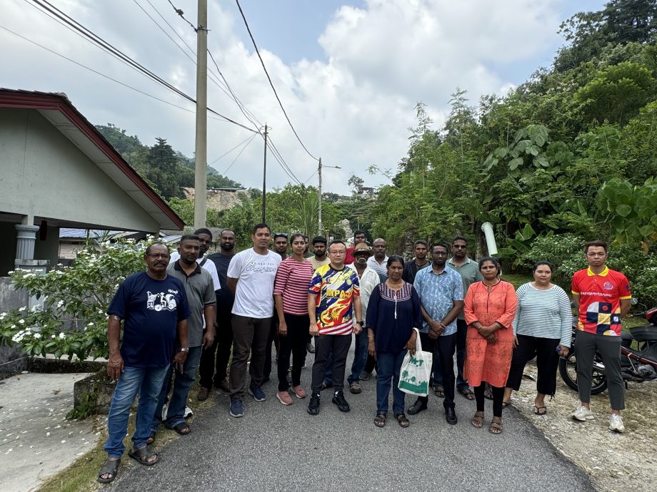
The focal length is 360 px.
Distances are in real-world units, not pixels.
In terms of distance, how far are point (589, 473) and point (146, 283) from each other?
3.84 meters

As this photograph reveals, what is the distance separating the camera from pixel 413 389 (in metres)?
3.58

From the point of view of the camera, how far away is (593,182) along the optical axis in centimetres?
995

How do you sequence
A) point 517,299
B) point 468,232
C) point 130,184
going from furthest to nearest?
point 468,232
point 130,184
point 517,299

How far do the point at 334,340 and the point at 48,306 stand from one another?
9.80ft

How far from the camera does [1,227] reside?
9109 mm

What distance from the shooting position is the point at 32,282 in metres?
3.51

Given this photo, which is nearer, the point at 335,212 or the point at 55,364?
the point at 55,364

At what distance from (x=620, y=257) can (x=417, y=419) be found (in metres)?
6.13

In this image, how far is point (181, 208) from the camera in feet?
130

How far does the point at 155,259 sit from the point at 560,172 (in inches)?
520

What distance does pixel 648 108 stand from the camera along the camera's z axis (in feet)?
32.7

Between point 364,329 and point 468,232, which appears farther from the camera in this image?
point 468,232

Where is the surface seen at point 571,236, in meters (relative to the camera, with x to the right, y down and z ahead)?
(5.79, -0.23, 8.58)

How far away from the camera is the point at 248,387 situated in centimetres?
444

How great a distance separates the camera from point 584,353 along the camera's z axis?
12.7ft

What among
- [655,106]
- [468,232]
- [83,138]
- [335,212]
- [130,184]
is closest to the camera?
[83,138]

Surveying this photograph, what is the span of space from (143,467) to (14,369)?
3.82 m

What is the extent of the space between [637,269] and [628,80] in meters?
11.6

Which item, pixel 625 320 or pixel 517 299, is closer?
pixel 517 299

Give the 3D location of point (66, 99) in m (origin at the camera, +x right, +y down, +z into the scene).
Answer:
(-3.92, -2.20, 5.40)

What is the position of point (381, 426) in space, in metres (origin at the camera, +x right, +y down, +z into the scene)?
(0.52, 1.76, 3.52)

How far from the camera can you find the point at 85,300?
12.7 ft
